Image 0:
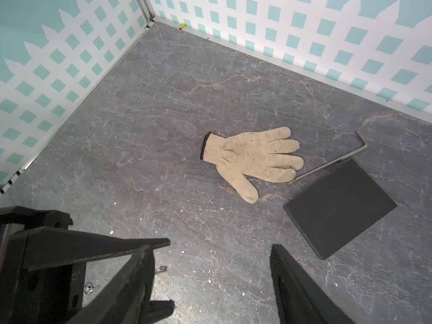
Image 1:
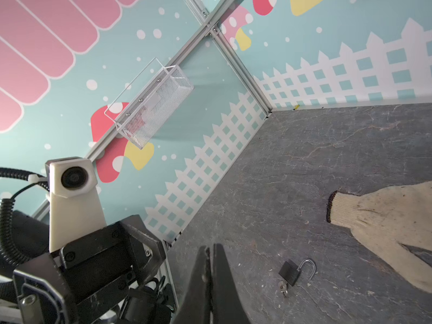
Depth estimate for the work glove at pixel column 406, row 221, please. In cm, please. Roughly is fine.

about 30 cm

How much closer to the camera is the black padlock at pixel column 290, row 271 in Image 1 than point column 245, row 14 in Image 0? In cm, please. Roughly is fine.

10 cm

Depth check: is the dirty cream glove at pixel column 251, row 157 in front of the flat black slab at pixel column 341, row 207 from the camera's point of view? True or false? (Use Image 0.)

false

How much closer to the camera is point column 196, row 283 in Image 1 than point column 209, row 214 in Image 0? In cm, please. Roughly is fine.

32 cm

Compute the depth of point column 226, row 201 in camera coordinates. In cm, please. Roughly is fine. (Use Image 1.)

about 65 cm

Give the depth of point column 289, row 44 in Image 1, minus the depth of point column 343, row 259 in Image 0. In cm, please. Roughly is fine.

21 cm

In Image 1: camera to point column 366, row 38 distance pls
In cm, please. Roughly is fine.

about 41 cm

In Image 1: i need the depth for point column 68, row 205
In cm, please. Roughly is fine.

about 17 cm

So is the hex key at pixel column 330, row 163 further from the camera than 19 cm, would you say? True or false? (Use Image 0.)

true

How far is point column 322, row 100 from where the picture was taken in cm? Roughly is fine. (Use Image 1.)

about 62 cm

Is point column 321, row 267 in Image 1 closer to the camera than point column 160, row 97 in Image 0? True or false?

true

